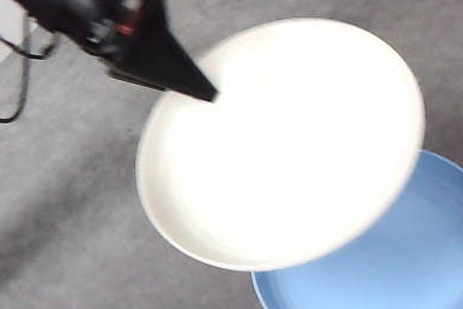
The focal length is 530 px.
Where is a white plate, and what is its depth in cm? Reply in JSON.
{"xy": [281, 139], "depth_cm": 36.9}
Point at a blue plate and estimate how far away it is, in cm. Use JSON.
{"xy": [398, 275], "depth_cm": 42.8}
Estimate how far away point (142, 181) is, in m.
0.368
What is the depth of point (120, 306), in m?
0.501
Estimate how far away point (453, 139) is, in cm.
48.8
